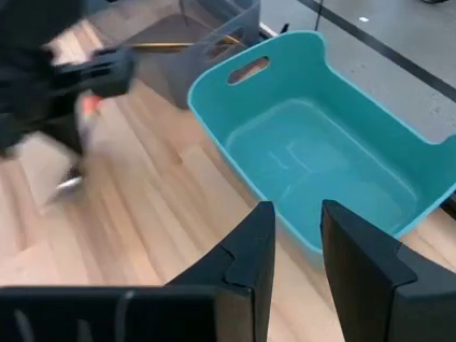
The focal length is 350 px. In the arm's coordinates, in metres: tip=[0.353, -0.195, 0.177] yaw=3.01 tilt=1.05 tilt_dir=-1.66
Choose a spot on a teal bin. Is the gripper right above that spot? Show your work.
Teal bin: at (336, 157)
Going straight down, the gripper lands at: (302, 340)
Gap right in the image ≈ 0.041 m
Gap up in the image ≈ 0.155 m
Image right, in the arm's axes = (cos(yaw), sin(yaw)) = (cos(3.01), sin(3.01)) = (-0.991, 0.131)
Image up, in the arm's axes = (-sin(yaw), cos(yaw)) = (-0.131, -0.991)
Move = gap right × image right + gap up × image up = 0.041 × (-0.991, 0.131) + 0.155 × (-0.131, -0.991) = (-0.061, -0.148) m
New position = tip + move = (0.353, -0.195) + (-0.061, -0.148) = (0.292, -0.343) m
Distance to move = √((-0.061)² + (-0.148)²) = 0.160 m
Lined up (within 0.02 m)? 0.160 ≥ 0.02, so no
